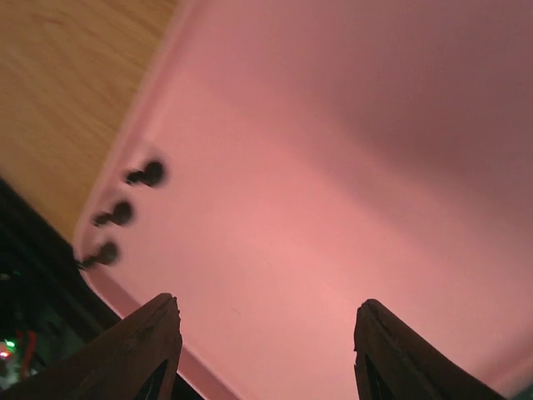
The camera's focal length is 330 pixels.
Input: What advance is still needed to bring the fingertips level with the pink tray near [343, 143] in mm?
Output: Approximately 78 mm.
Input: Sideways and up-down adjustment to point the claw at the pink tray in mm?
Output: Right 33 mm; up 29 mm.
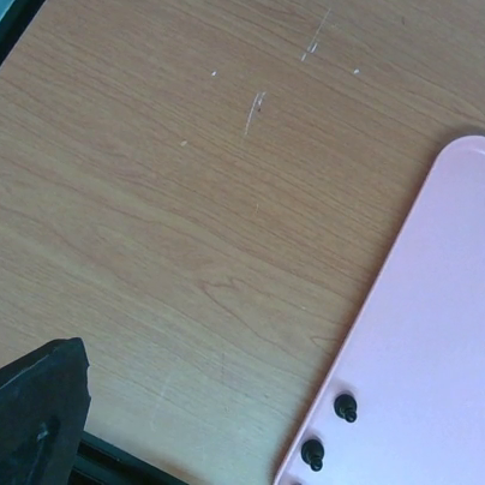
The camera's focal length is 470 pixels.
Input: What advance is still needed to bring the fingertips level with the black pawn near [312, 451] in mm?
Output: Approximately 139 mm.
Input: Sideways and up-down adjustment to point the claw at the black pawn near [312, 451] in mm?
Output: Right 6 mm; down 211 mm.
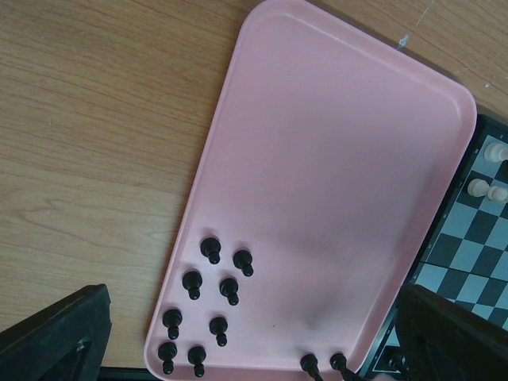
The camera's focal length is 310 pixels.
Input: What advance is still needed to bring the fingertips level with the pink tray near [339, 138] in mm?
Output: Approximately 172 mm.
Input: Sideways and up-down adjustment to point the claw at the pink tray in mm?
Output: Right 69 mm; up 6 mm.
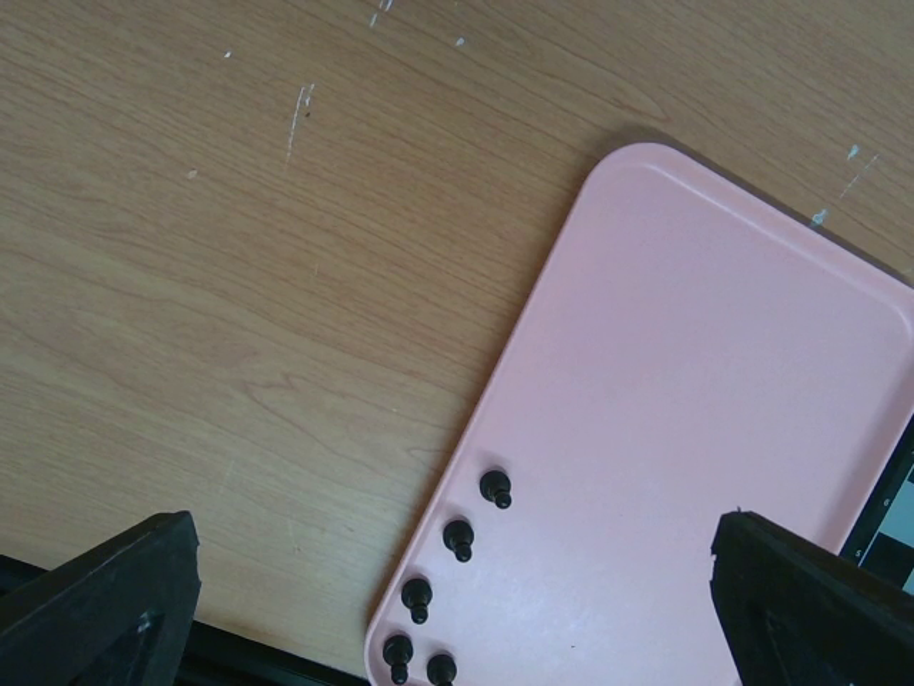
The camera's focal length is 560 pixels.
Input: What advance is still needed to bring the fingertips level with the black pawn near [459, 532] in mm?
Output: Approximately 141 mm.
